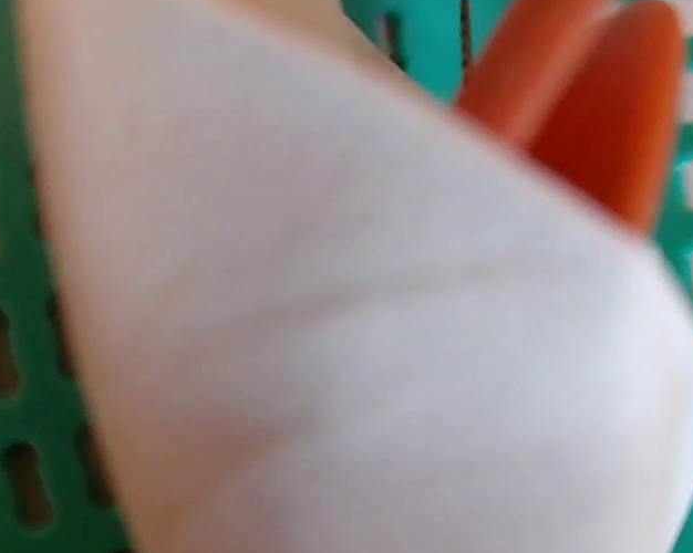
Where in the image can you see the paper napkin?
(354, 399)

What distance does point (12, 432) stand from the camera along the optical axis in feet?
0.265

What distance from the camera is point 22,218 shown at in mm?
81

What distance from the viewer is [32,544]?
81 mm

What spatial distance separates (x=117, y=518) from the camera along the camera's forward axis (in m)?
0.087

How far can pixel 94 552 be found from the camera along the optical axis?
8.5 centimetres
